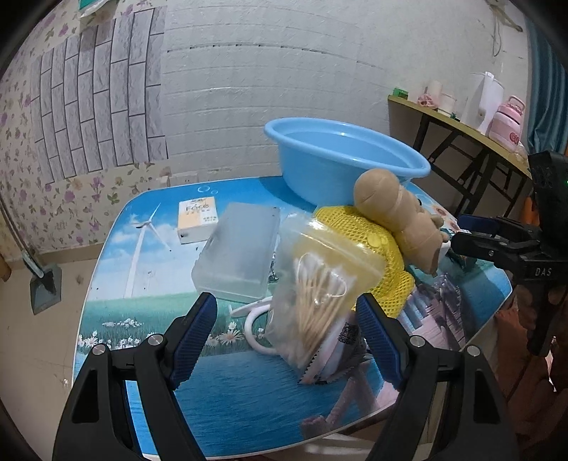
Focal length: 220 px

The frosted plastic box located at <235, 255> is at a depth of 0.181 m.
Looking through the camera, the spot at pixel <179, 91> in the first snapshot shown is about 0.533 m away.
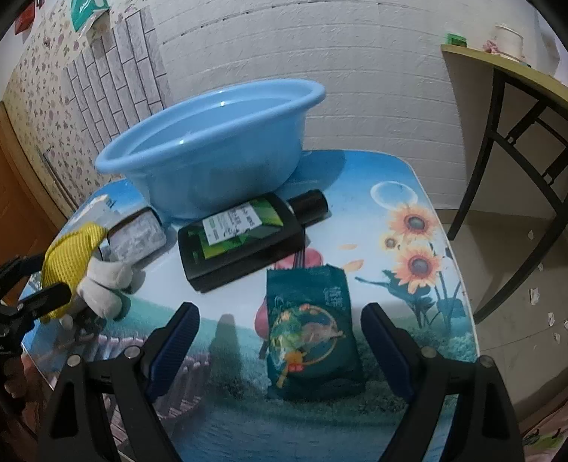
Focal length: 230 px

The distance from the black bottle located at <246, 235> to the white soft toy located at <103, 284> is 0.126 m.
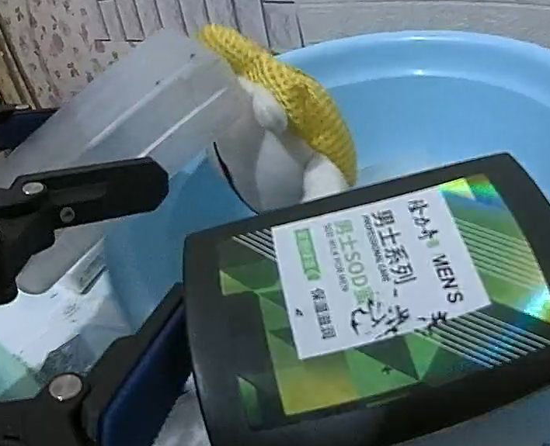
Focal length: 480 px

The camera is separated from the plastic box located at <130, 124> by 0.174 m.
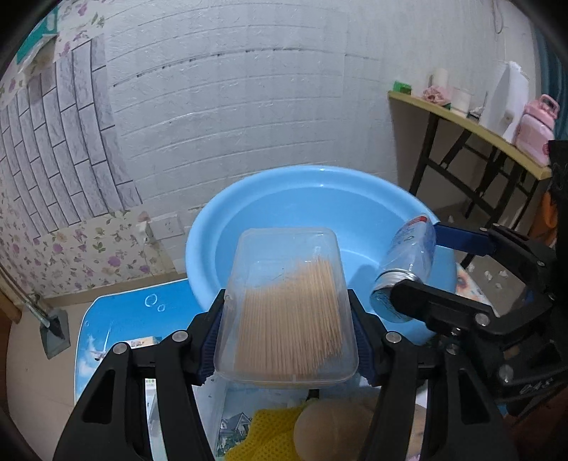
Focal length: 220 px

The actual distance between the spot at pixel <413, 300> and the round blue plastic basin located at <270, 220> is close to 0.218 m.
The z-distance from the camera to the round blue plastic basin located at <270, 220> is 0.282 m.
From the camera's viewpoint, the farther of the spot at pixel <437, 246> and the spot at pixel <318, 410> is the spot at pixel <437, 246>.
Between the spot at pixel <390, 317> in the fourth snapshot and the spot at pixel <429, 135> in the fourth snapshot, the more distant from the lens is the spot at pixel <429, 135> in the fourth snapshot.
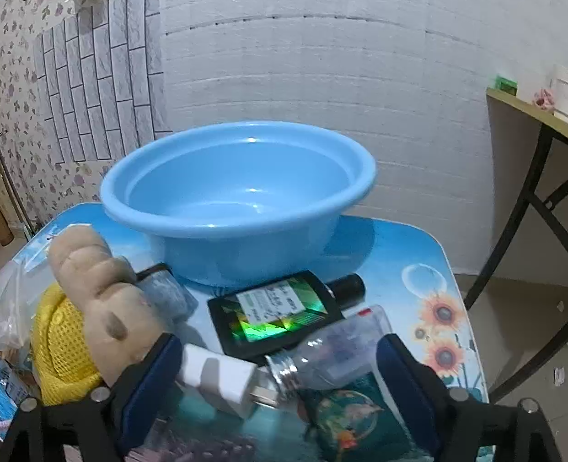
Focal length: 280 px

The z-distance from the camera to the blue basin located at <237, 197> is 0.359 m.
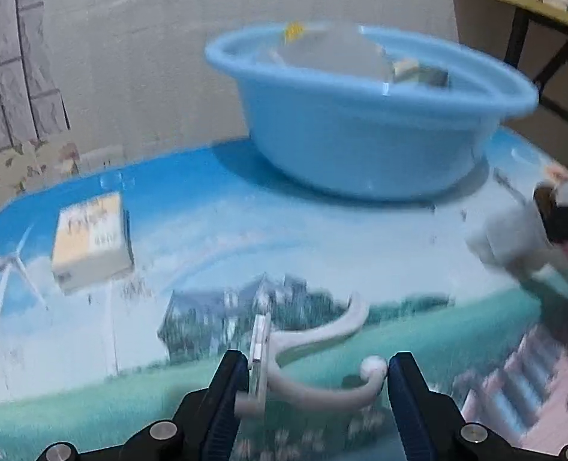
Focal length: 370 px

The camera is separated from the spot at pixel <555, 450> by 0.109 m.
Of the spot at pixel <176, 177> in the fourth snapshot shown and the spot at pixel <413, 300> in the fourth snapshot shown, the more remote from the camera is the spot at pixel <176, 177> in the fourth snapshot shown.
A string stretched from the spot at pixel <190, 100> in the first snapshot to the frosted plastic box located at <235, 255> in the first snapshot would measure 0.670 m.
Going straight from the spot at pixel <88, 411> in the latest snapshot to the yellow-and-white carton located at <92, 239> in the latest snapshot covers 0.098 m.
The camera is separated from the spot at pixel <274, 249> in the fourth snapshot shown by 0.116 m.
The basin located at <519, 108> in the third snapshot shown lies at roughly 0.241 m from the camera.
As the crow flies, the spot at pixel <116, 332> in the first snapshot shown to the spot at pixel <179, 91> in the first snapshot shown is 0.719 m.
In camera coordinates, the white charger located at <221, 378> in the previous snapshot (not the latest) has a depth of 0.134 m.
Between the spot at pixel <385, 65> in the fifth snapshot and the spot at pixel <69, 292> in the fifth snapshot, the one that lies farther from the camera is the spot at pixel <385, 65> in the fifth snapshot.
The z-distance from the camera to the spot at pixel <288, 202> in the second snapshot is 0.181 m.
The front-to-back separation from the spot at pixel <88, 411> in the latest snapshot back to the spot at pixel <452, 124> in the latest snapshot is 0.051 m.
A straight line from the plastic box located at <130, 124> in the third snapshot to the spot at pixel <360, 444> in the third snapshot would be 0.139 m long.
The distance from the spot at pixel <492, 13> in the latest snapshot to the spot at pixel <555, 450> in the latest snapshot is 1.058 m.
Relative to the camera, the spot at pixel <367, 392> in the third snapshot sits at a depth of 0.084 m.
